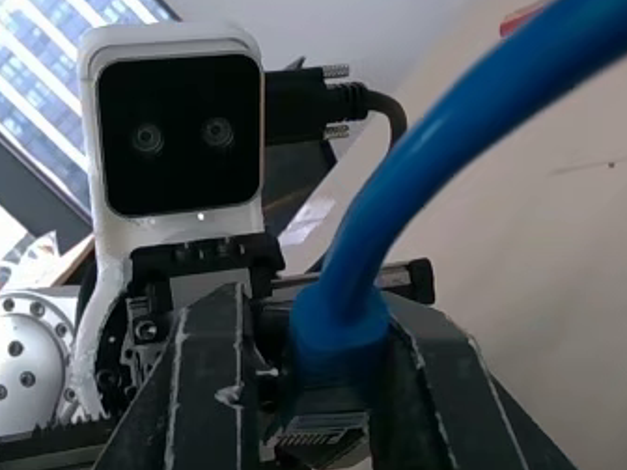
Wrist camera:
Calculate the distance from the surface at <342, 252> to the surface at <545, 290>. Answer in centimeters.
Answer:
roughly 28.8 centimetres
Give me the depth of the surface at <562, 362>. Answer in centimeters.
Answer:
roughly 29.6 centimetres
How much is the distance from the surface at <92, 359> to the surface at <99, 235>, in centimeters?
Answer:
roughly 3.2 centimetres
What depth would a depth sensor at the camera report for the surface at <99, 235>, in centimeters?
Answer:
roughly 18.6 centimetres
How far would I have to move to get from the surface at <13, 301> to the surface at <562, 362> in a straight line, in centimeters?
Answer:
roughly 21.3 centimetres
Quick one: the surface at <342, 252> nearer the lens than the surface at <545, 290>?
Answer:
yes
